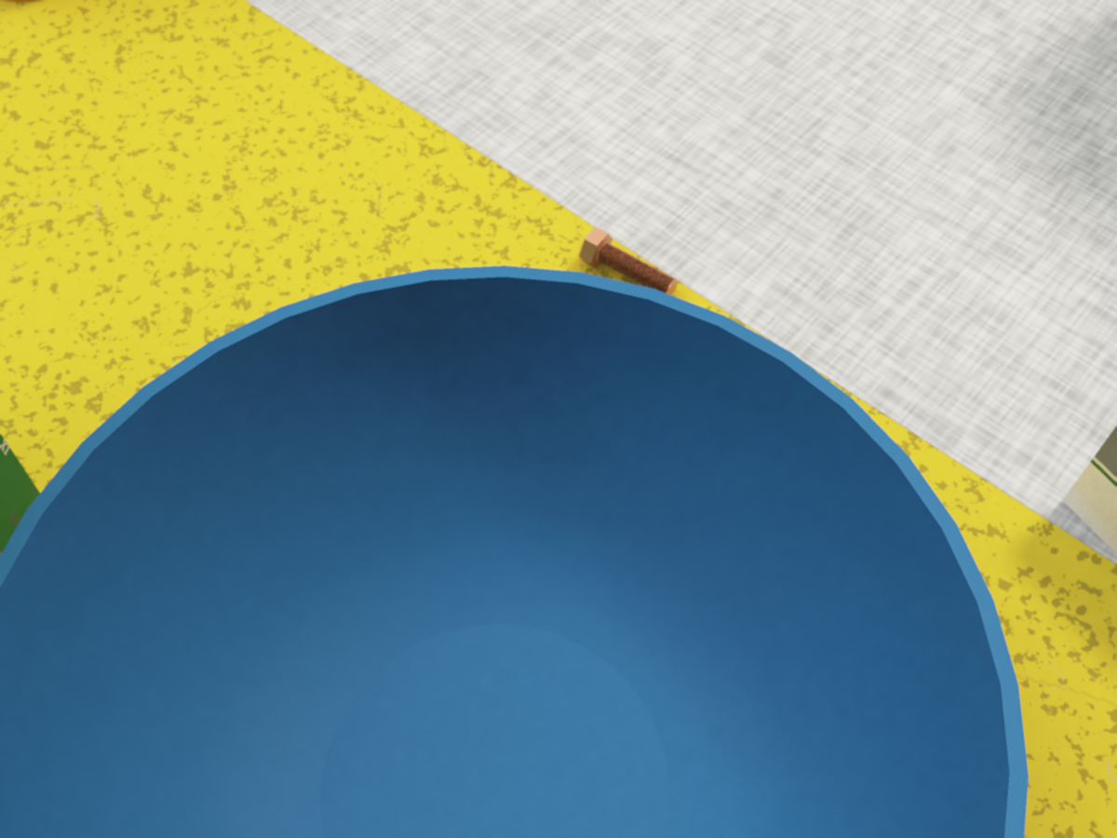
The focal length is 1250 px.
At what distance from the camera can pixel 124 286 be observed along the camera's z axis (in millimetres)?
334

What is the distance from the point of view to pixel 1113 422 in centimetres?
31.6

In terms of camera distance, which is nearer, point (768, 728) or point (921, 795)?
point (921, 795)

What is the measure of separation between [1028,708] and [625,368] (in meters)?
0.116

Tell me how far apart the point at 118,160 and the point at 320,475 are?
0.475 ft

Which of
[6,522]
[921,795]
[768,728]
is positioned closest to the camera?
[921,795]

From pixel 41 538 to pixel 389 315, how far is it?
79 mm

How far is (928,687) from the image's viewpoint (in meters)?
0.229

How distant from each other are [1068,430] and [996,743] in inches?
5.16

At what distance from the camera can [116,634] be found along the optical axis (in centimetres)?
24.2

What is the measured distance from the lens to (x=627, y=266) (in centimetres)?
33.3

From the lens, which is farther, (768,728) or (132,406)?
(768,728)

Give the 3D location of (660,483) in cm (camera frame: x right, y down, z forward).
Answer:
(2.2, 1.4, 27.4)

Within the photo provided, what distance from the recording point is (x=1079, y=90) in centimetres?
38.2

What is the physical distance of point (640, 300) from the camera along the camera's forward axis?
25.4 cm

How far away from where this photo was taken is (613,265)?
1.100 ft

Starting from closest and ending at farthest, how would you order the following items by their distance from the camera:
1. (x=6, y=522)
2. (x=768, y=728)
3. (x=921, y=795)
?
(x=921, y=795) < (x=768, y=728) < (x=6, y=522)

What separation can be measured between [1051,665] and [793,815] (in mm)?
76

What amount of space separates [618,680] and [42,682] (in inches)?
4.57

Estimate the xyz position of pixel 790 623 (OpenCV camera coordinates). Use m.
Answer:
(0.048, 0.042, 0.259)

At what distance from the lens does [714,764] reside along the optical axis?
260 mm

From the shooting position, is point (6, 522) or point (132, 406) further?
point (6, 522)

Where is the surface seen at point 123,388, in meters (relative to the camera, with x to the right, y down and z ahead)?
(-0.110, -0.008, 0.316)
